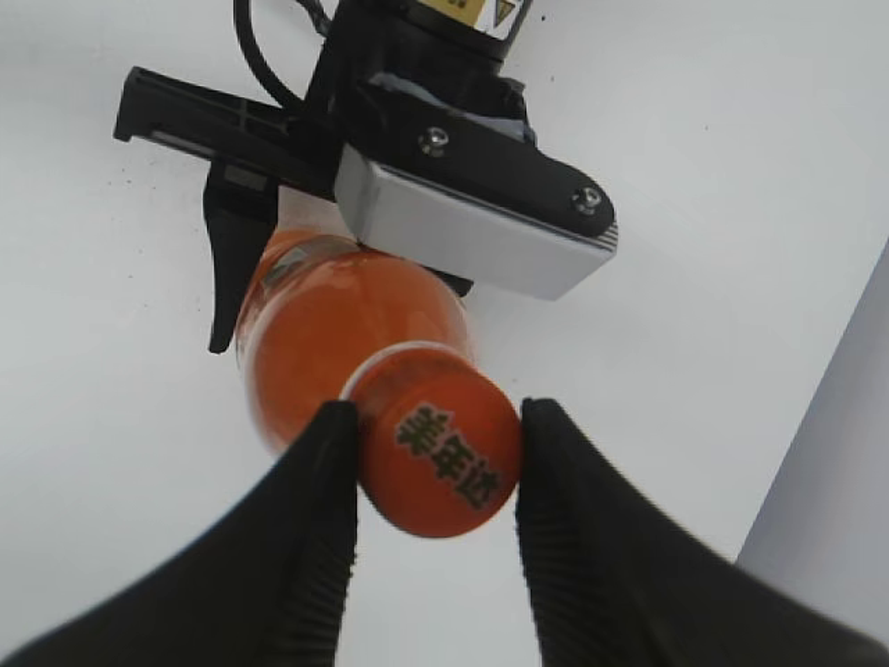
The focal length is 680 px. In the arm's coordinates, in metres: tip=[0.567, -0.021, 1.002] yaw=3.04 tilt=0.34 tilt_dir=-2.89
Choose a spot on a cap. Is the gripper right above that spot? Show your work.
Cap: at (441, 459)
Going straight down, the gripper lands at: (441, 452)
Gap right in the image ≈ -0.004 m
Gap up in the image ≈ 0.006 m
Image right, in the arm's axes = (cos(yaw), sin(yaw)) = (cos(3.04), sin(3.04)) = (-0.995, 0.101)
Image up, in the arm's axes = (-sin(yaw), cos(yaw)) = (-0.101, -0.995)
Move = gap right × image right + gap up × image up = -0.004 × (-0.995, 0.101) + 0.006 × (-0.101, -0.995) = (0.003, -0.006) m
Goal = tip + move = (0.567, -0.021) + (0.003, -0.006) = (0.570, -0.027) m
Distance to move = √(0.003² + (-0.006)²) = 0.007 m
Lined up (within 0.02 m)? 0.007 < 0.02, so yes
